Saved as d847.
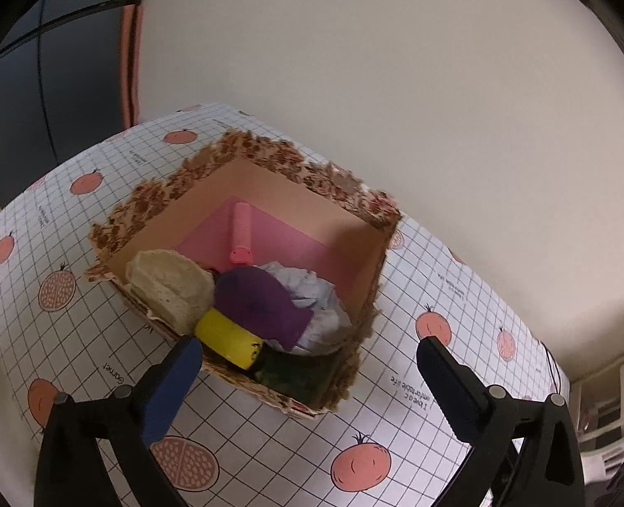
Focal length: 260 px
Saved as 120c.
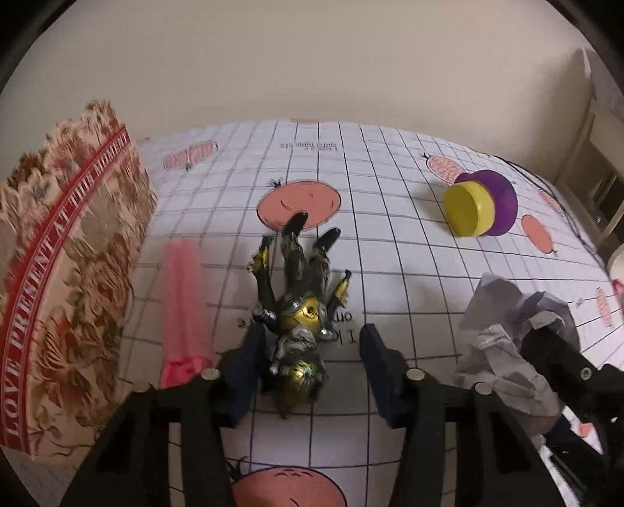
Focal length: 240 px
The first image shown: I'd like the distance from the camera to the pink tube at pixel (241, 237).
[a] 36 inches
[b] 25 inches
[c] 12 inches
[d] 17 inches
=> [c]
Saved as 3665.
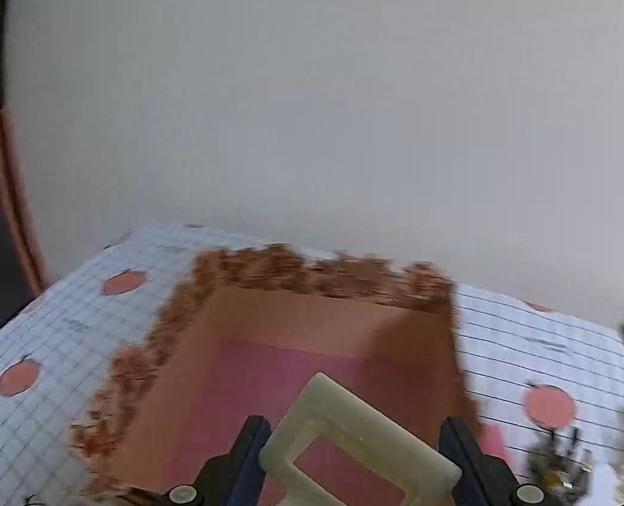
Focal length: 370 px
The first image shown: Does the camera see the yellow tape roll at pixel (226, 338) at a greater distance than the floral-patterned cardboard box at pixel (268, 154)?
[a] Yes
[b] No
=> [b]
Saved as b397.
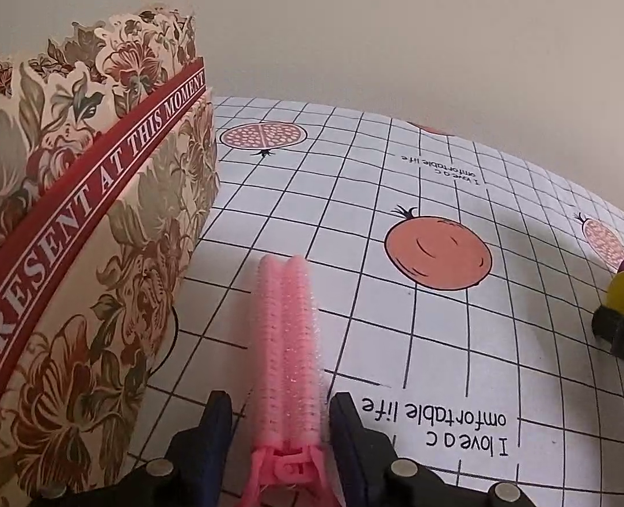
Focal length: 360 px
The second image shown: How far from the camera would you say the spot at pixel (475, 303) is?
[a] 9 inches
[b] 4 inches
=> [b]
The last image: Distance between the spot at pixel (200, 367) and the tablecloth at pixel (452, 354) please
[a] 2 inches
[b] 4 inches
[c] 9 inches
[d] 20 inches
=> [b]
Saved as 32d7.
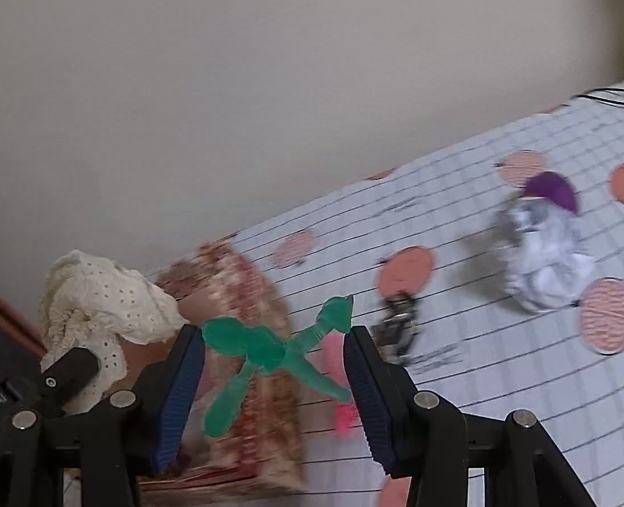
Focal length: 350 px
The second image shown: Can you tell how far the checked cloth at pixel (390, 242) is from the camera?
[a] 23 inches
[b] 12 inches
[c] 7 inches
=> [c]
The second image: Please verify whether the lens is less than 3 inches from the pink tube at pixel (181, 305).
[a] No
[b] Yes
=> [a]
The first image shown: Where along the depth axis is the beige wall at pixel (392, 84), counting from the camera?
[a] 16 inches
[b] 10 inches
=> [a]
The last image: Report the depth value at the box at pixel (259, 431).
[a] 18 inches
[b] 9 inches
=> [b]
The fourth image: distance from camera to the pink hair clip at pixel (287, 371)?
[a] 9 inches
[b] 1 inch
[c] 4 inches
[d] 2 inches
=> [c]
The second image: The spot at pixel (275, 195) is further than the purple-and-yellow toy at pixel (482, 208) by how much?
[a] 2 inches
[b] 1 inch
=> [a]
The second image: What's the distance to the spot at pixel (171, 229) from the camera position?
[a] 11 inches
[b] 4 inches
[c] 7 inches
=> [c]
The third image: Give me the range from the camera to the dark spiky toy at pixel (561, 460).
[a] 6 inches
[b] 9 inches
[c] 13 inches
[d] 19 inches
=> [b]
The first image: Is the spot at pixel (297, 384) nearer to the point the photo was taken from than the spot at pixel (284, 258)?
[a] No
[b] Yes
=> [b]
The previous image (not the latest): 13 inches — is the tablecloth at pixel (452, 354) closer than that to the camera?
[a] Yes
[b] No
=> [a]
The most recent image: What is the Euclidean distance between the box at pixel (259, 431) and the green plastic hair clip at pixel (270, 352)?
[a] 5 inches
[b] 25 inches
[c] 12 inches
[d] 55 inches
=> [a]
